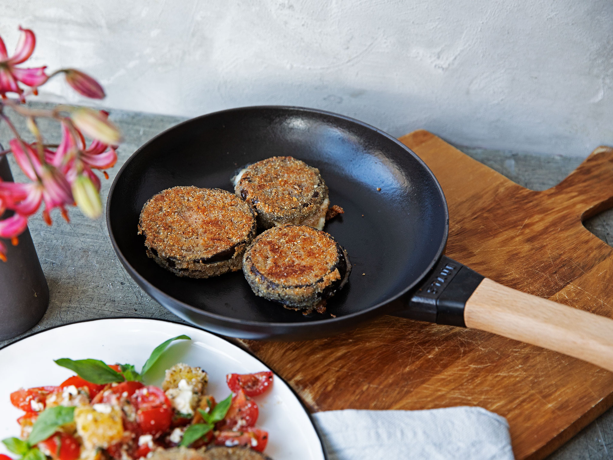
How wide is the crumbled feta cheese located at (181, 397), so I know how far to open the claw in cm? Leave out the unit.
1.4

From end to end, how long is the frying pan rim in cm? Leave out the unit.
22.3

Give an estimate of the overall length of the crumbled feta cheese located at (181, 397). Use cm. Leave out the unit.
2.1

